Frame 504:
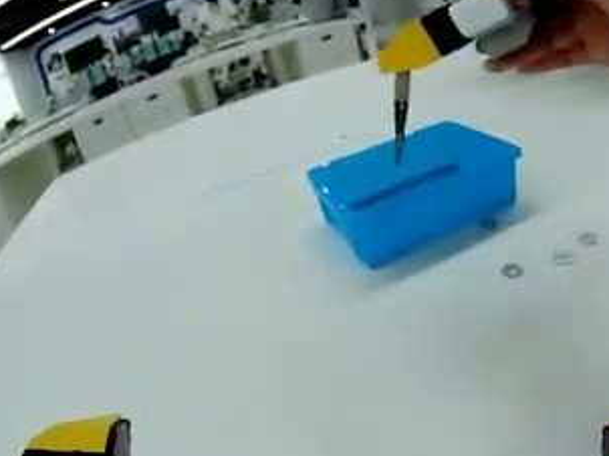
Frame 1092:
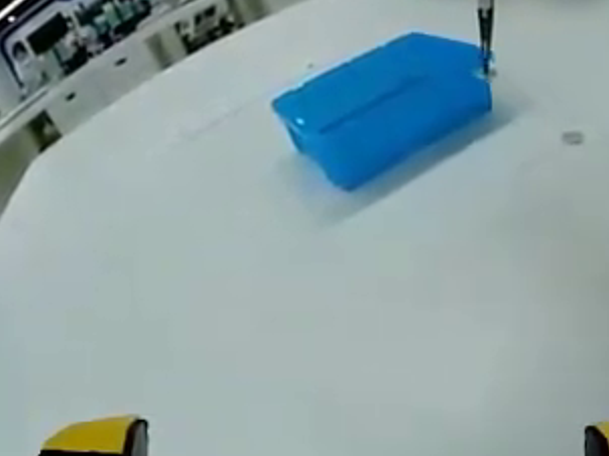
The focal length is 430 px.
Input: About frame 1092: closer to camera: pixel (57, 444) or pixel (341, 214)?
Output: pixel (57, 444)
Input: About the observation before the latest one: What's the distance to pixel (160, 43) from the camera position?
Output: 4.871m
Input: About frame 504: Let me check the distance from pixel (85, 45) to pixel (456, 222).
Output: 5.886m
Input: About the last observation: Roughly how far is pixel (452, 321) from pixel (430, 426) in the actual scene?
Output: 0.059m
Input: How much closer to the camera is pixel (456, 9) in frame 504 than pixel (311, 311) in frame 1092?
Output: 0.062m
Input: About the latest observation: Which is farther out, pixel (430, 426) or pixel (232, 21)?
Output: pixel (232, 21)
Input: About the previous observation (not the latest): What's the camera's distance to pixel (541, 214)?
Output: 0.330m
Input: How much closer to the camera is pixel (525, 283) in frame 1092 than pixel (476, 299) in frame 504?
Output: 0.069m
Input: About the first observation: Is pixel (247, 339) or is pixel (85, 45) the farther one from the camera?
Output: pixel (85, 45)
